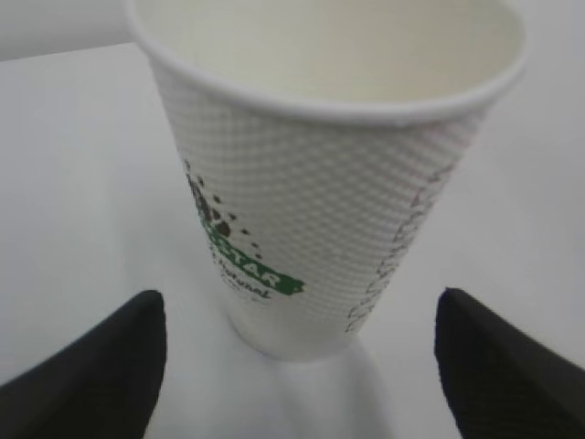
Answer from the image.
- Give the pixel coordinates of the cup.
- 321,200
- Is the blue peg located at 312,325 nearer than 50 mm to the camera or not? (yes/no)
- There isn't a blue peg in this view.
- In terms of distance to the camera, which is greater: pixel 362,233 or pixel 231,87?
- pixel 362,233
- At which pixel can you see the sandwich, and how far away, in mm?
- I don't see the sandwich anywhere in the frame.
